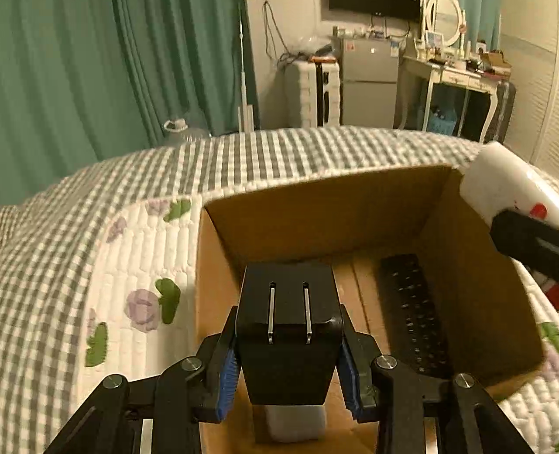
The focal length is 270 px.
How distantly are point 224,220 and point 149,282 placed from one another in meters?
0.129

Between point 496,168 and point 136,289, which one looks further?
point 136,289

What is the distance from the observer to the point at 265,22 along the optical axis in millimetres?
1493

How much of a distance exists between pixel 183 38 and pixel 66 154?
3.997ft

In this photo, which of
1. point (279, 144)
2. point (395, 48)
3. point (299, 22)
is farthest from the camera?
point (299, 22)

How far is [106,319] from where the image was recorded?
22.3 centimetres

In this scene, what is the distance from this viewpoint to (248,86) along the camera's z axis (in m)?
1.816

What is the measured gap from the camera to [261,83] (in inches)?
70.93

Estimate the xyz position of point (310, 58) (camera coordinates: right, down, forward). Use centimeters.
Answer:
(17.9, -104.6, 141.4)

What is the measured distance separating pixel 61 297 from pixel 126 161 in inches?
11.85

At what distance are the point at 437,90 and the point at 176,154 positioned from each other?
2.167 m

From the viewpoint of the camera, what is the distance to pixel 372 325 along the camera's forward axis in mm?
230

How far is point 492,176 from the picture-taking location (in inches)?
3.30

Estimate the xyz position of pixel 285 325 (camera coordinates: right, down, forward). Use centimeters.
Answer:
(0.2, 3.2, 8.3)

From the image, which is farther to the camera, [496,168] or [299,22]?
[299,22]

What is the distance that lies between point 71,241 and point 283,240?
267mm

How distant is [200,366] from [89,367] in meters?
0.214

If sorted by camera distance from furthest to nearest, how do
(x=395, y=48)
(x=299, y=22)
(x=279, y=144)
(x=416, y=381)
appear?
(x=299, y=22), (x=395, y=48), (x=279, y=144), (x=416, y=381)

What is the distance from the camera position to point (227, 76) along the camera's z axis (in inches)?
70.12

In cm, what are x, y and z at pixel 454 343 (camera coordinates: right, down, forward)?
(16.4, 10.6, 19.4)

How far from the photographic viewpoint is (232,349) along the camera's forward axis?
8.6 centimetres

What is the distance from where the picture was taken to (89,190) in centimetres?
35.2

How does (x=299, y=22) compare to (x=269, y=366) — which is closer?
(x=269, y=366)
